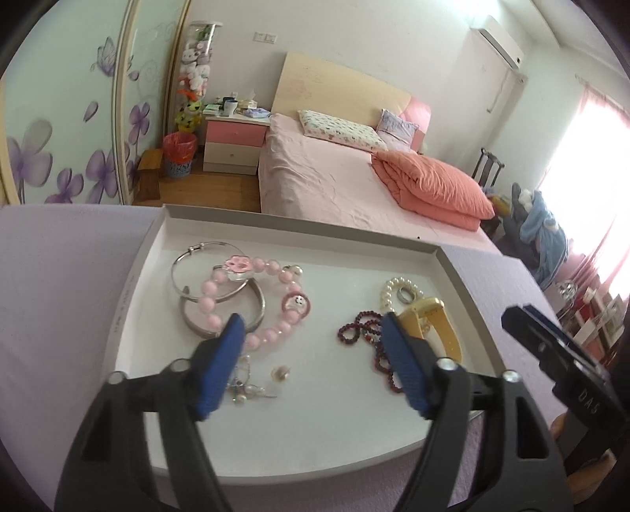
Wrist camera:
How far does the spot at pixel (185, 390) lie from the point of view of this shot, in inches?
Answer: 2.4 in.
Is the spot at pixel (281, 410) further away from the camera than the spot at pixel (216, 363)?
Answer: Yes.
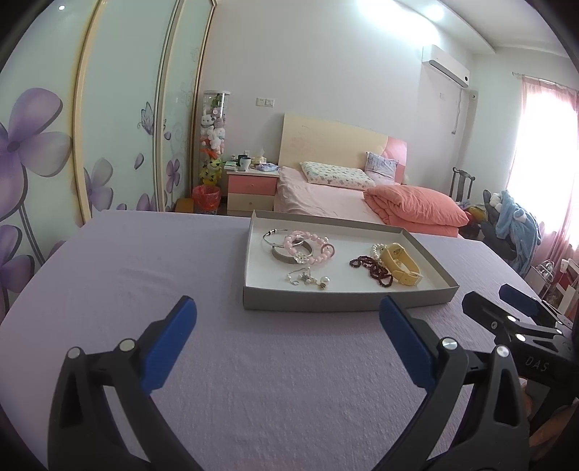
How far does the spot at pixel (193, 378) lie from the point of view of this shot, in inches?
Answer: 6.1 in.
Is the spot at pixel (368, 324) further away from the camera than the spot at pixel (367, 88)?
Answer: No.
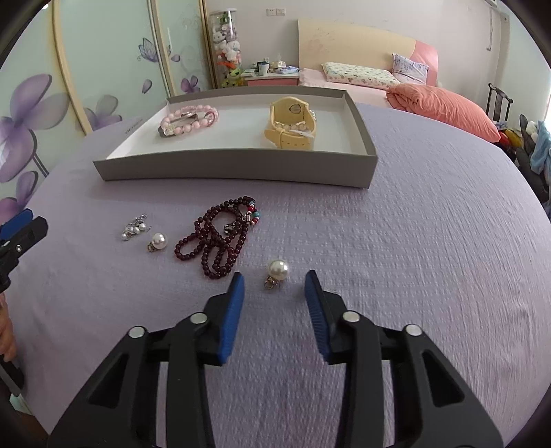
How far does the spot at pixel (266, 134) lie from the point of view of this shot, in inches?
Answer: 8.5 in.
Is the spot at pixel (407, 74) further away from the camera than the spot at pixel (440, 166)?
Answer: Yes.
